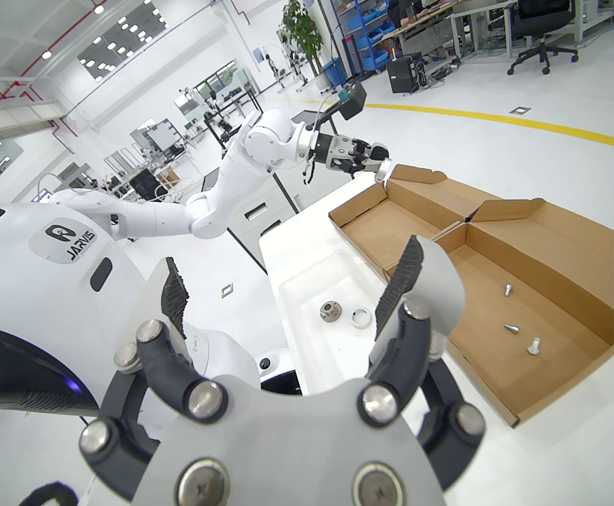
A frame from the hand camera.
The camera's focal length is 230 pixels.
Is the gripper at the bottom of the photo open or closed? The gripper is open.
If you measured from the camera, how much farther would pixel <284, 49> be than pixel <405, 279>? 4.65 m
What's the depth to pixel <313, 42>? 3.94 m
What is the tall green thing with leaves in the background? A potted plant
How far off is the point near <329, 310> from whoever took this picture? 0.56 m
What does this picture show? A wrist camera view of a white robot in a bright lab, with its gripper over a table holding a white tray of metal parts and cardboard boxes, and its other arm reaching out in the background.
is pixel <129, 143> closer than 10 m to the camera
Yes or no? Yes
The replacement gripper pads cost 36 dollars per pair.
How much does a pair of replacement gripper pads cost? A pair costs 36 dollars.
